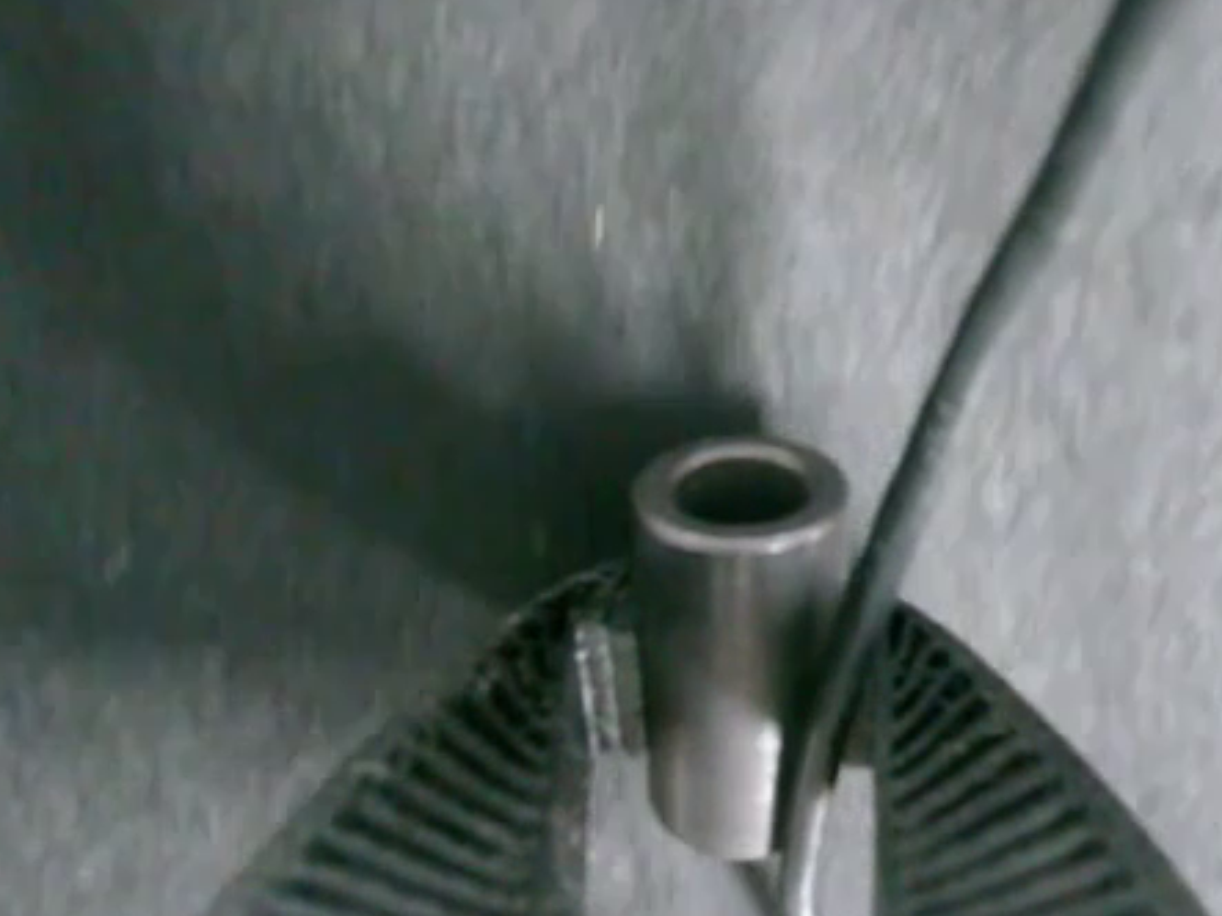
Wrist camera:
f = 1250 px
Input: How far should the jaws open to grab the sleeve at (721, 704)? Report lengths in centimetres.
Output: It measures about 1.6cm.
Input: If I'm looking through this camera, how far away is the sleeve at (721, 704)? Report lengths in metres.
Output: Close to 0.111m.
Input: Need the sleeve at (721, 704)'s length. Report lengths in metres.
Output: My estimate is 0.041m.
